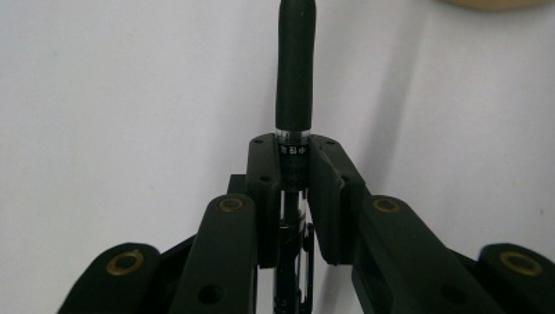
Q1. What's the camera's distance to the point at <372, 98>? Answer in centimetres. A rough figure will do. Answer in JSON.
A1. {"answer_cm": 15}

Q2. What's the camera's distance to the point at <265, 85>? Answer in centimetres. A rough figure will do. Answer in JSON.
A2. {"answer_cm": 17}

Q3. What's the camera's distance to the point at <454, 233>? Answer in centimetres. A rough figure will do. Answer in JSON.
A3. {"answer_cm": 14}

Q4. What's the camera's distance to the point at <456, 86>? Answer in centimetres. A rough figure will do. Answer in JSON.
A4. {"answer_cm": 14}

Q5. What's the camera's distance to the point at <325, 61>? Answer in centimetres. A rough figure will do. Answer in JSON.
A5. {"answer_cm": 16}

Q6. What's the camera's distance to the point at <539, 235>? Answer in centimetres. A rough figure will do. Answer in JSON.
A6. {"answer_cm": 13}

